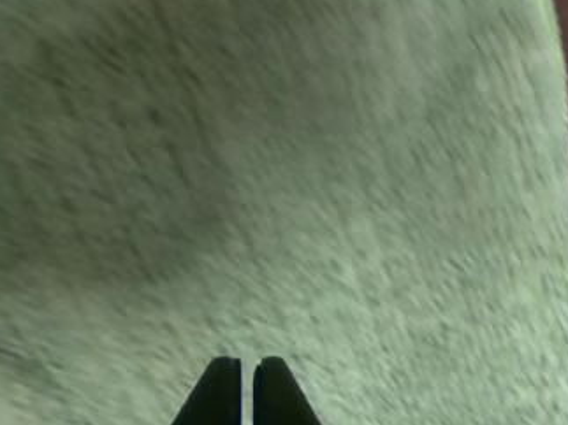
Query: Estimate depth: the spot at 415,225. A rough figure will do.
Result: 14 centimetres
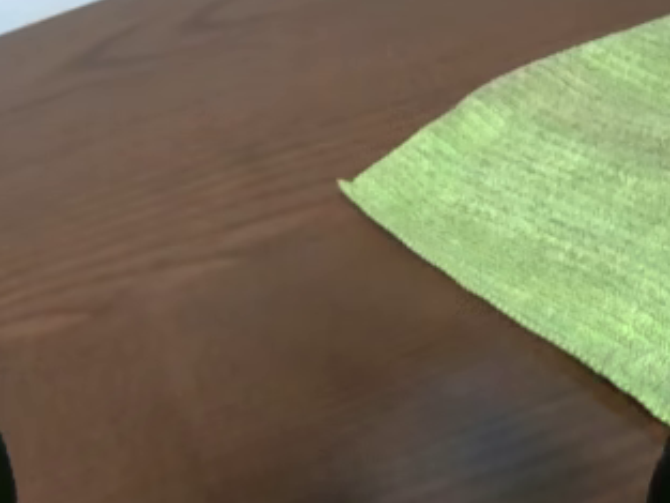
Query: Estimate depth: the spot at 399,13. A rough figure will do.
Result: 45 centimetres
